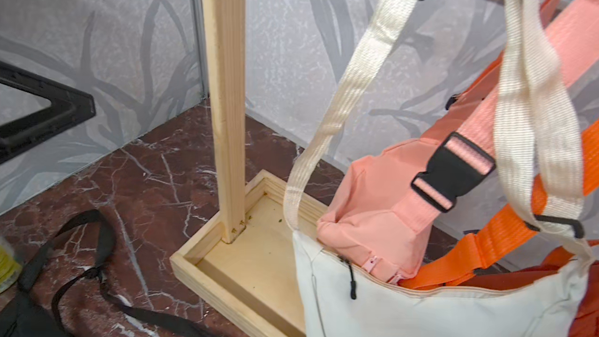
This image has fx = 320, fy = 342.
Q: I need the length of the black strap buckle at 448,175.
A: 6.2 cm
